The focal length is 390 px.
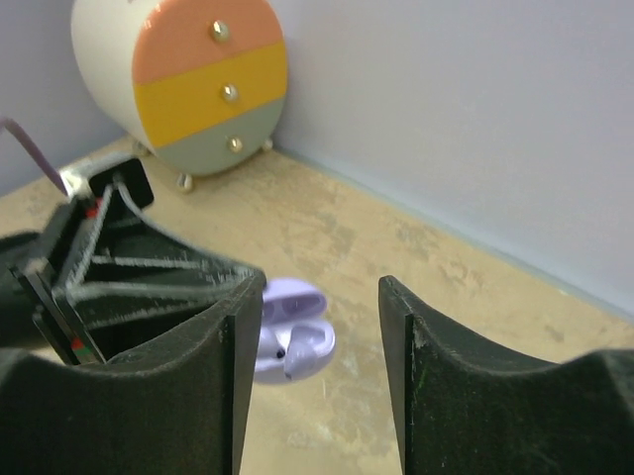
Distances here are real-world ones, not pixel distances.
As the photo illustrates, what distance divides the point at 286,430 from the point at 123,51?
0.428 metres

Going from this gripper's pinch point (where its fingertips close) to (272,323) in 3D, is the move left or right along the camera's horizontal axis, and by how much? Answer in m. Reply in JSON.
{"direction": "left", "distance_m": 0.023}

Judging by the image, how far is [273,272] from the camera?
18.87 inches

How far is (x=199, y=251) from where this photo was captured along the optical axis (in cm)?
19.9

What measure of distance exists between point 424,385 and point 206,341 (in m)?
0.048

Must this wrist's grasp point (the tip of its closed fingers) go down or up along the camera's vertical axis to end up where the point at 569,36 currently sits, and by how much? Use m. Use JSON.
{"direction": "up", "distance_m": 0.212}

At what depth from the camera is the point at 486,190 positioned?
1.662ft

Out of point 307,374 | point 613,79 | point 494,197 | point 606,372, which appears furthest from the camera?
point 494,197

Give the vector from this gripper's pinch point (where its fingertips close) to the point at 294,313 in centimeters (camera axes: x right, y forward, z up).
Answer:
(-1.3, 4.0, -1.8)

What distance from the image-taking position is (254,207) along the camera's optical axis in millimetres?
557

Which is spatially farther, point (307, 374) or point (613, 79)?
point (613, 79)

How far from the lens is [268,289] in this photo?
0.605ft

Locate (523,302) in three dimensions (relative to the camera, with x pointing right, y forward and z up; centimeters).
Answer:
(24.2, 46.8, -7.2)

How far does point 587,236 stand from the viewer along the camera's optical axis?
0.459m

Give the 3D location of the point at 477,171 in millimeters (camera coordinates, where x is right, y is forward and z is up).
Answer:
(199, 499, 92)

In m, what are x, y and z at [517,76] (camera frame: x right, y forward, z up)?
(0.208, 0.412, 0.178)

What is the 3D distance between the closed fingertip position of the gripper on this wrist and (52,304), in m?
0.115

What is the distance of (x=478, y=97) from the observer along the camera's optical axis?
44.8 centimetres

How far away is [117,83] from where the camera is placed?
0.446 m

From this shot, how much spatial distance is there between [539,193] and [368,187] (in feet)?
0.804

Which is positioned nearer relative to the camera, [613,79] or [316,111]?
[613,79]

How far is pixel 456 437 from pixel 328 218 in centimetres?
48.7

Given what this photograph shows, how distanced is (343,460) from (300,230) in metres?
0.287

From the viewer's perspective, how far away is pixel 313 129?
24.67 inches

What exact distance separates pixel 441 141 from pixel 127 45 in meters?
0.385

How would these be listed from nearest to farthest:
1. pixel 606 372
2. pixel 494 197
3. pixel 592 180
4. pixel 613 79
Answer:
pixel 606 372, pixel 613 79, pixel 592 180, pixel 494 197

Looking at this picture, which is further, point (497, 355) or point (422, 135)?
point (422, 135)
